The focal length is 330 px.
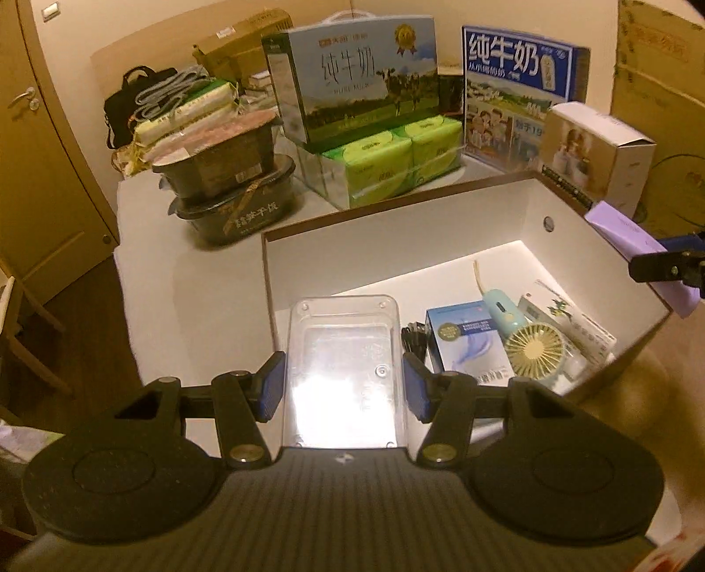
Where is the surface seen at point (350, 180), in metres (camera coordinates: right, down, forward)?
(0.010, -0.144, 0.467)

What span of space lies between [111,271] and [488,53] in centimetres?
170.3

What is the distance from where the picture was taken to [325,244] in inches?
13.61

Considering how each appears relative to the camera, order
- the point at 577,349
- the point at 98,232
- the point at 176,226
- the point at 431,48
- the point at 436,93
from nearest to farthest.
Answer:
the point at 577,349 → the point at 431,48 → the point at 436,93 → the point at 176,226 → the point at 98,232

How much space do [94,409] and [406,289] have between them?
1.118 metres

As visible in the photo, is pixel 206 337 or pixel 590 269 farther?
pixel 206 337

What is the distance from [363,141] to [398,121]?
82mm

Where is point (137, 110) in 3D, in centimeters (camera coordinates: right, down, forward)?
(-63.8, -52.2, 76.8)

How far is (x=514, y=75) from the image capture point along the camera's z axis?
0.423m

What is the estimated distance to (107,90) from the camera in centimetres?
95.8

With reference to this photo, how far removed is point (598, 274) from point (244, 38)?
138.1cm

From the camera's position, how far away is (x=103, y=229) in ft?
4.379

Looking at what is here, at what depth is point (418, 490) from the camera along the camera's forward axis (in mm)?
49

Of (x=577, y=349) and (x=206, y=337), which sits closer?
(x=577, y=349)

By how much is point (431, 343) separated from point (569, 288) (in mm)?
209

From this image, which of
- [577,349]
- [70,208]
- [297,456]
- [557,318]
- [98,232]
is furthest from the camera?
[98,232]

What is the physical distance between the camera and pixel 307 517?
1.71 inches

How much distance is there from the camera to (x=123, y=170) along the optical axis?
1032mm

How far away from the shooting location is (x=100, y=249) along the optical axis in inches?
53.95

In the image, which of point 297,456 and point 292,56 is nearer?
point 297,456

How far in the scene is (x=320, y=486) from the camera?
0.051m

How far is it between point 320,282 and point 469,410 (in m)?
0.312

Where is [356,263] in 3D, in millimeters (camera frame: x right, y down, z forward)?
(14, -18, 375)
